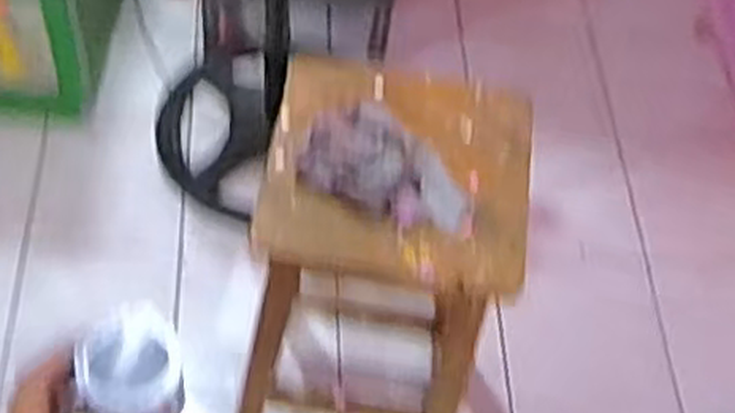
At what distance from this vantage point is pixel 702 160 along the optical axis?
2.312m

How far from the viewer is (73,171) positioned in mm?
2033

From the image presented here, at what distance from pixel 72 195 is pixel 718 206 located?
1433 mm

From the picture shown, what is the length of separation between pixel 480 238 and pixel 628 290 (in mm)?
1035

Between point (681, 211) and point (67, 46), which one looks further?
point (681, 211)

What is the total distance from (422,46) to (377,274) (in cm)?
129.2

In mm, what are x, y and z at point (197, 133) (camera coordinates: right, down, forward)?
(-385, -164, 2106)

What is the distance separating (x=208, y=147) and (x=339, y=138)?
3.441 ft

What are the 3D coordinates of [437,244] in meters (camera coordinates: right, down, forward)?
(0.076, 0.043, 1.088)

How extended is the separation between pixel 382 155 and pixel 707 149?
4.828ft

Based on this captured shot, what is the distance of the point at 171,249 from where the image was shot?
200.9 cm

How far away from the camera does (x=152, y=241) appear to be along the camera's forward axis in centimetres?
201.2

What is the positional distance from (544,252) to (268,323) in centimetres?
110.0

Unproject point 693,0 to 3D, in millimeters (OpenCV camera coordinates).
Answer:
(806, -518, 2494)

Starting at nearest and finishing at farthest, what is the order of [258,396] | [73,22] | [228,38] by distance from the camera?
1. [258,396]
2. [73,22]
3. [228,38]

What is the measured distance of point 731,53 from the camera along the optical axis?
2409 mm

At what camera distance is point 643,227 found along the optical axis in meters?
2.192

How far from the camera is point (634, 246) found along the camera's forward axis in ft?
6.904

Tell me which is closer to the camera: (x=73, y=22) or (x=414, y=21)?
(x=73, y=22)

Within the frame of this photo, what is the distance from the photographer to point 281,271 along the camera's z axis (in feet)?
3.857

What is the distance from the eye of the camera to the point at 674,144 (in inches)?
92.82

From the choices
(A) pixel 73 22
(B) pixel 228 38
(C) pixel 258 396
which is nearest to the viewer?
(C) pixel 258 396
